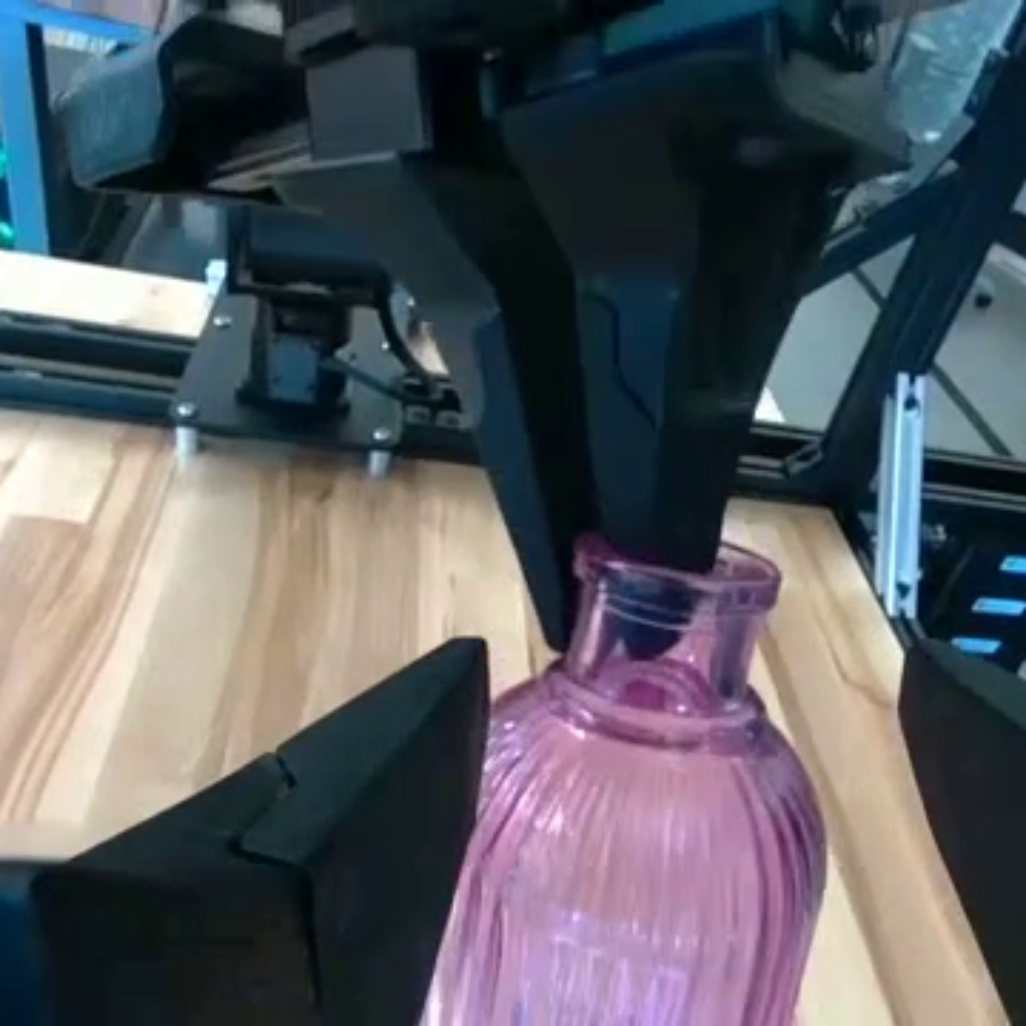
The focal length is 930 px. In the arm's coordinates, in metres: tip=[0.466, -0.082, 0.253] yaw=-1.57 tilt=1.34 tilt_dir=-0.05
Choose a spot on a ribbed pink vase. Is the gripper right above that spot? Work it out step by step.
Ribbed pink vase: pixel (648, 856)
Spot straight below the gripper: (670, 779)
Offset right in the picture: about -0.002 m
Offset up in the picture: about -0.007 m
Picture right, in the arm's axes = (cos(yaw), sin(yaw)) = (cos(-1.57), sin(-1.57)) = (0.001, -1.000)
Picture up, in the arm's axes = (-sin(yaw), cos(yaw)) = (1.000, 0.001)
Move = offset right * picture right + offset up * picture up = -0.002 * (0.001, -1.000) + (-0.007) * (1.000, 0.001) = (-0.007, 0.002) m
Target = tip + move = (0.466, -0.082) + (-0.007, 0.002) = (0.459, -0.080) m
Distance to move = sqrt((-0.007)^2 + 0.002^2) = 0.007 m
Lined up (within 0.02 m)? 0.007 < 0.02, so yes
